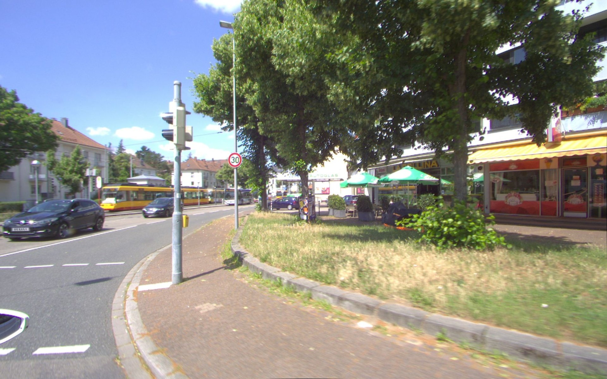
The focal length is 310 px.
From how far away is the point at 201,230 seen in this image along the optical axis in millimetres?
13487

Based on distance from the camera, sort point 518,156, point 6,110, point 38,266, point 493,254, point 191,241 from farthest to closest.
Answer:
1. point 6,110
2. point 518,156
3. point 191,241
4. point 38,266
5. point 493,254

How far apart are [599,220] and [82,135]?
67224 mm

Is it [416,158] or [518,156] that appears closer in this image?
[518,156]

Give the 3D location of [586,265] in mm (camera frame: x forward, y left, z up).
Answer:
(4918, -4476, -1070)

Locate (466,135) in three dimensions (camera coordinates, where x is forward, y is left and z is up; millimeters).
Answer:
(6504, -3406, 1212)

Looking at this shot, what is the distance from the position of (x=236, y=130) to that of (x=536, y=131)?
56.7 feet

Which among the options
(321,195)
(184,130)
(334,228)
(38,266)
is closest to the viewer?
(184,130)

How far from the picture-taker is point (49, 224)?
1141 cm

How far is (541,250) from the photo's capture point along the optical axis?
20.1ft

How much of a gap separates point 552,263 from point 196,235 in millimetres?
10544

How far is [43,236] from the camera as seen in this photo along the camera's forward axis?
12.0m

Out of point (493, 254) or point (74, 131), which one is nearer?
point (493, 254)

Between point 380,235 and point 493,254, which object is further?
point 380,235

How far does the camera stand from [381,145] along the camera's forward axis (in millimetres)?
8322

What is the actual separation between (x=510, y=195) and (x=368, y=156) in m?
11.2

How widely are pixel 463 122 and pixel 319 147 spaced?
816 cm

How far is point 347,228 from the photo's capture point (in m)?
11.0

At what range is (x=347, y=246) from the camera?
23.0 feet

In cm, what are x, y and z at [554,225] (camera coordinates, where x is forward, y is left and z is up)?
(1297, -1049, -120)

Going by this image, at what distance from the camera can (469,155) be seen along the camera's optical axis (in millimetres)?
6507

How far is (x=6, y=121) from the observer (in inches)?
1019

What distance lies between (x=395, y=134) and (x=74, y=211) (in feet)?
42.1
